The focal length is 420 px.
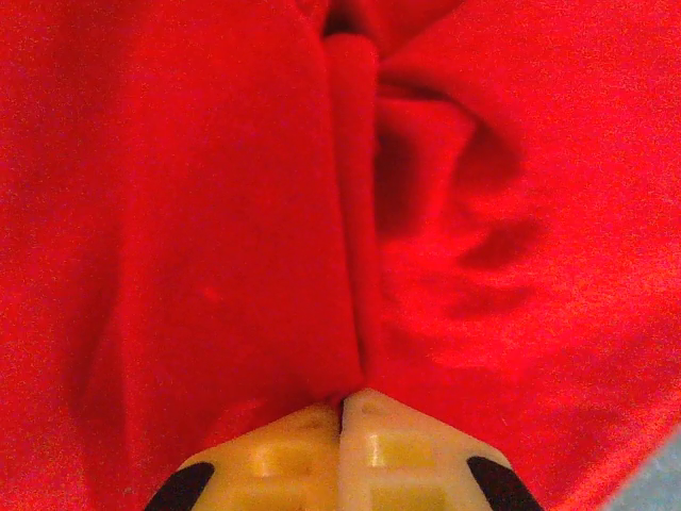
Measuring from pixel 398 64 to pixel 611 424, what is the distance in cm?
15.5

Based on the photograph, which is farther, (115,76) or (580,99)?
(580,99)

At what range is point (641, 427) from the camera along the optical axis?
0.531 ft

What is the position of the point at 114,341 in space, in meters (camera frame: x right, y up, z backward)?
(-0.063, -0.024, -0.118)

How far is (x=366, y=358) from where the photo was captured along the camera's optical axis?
0.12 meters

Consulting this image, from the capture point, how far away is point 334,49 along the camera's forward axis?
10.6 centimetres

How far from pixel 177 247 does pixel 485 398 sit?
0.370 ft

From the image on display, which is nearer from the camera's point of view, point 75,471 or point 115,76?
point 115,76

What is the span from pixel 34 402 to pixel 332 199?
0.327 ft

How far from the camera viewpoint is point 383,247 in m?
0.12

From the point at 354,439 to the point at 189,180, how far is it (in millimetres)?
76

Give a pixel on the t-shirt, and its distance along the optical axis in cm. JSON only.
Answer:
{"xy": [192, 213], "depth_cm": 11.2}

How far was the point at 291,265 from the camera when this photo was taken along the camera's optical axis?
0.11m

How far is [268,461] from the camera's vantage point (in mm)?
76

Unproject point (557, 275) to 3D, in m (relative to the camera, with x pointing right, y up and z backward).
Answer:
(0.070, -0.006, -0.131)

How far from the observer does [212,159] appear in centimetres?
10.9

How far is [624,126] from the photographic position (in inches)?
5.01
